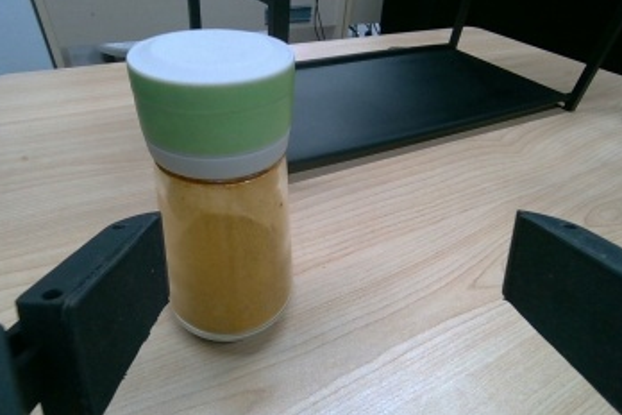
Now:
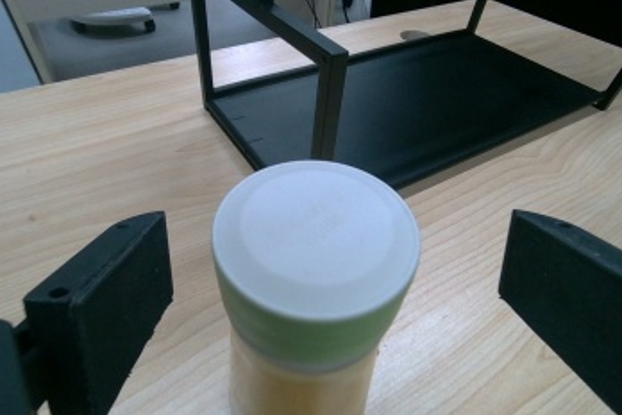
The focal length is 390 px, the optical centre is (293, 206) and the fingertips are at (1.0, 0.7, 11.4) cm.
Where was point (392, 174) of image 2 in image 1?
[358, 142]
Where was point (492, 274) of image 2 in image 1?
[438, 223]
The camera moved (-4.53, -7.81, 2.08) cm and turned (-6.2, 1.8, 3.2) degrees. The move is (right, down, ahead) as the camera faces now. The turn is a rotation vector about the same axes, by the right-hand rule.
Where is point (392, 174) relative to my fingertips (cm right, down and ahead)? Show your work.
In image 1: (358, 142)
Lens distortion: small
With the camera's turn undone = (358, 142) rotated by (6.2, -1.8, -3.2) degrees = (342, 95)
Disparity in y = 95 − 174 = -79 px
Pixels from centre = 95 − 206 = -111 px
Depth = (focal length × move down − pixels from centre × move ahead) ÷ disparity = (390 × (-7.81) − (-111) × 2.08) ÷ (-79) = (-3045.9 − (-230.88)) ÷ (-79) = -2815.02 ÷ (-79) = 35.6 cm
Right of the camera = (x − centre x) × depth ÷ focal length = (392 − 293) × 35.6 ÷ 390 = 9.0 cm
Down from the camera = (y − centre y) × depth ÷ focal length = (174 − 206) × 35.6 ÷ 390 = -2.9 cm
From the fingertips = (right, down, depth) − fingertips = (9.0, -2.9, 35.6) − (1.0, 0.7, 11.4) = (8.0, -3.6, 24.2) cm
Between the fingers? no
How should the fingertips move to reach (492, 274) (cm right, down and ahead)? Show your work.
In image 1: (438, 223)
Lens distortion: small
With the camera's turn undone = (438, 223) rotated by (6.2, -1.8, -3.2) degrees = (424, 173)
Disparity in y = 173 − 274 = -101 px
Pixels from centre = 173 − 206 = -33 px
Depth = (focal length × move down − pixels from centre × move ahead) ÷ disparity = (390 × (-7.81) − (-33) × 2.08) ÷ (-101) = (-3045.9 − (-68.64)) ÷ (-101) = -2977.26 ÷ (-101) = 29.5 cm
Right of the camera ≈ 15.2 cm
Down from the camera ≈ 5.2 cm
From the fingertips = (right, down, depth) − fingertips = (15.2, 5.2, 29.5) − (1.0, 0.7, 11.4) = (14.2, 4.5, 18.1) cm
Between the fingers? no
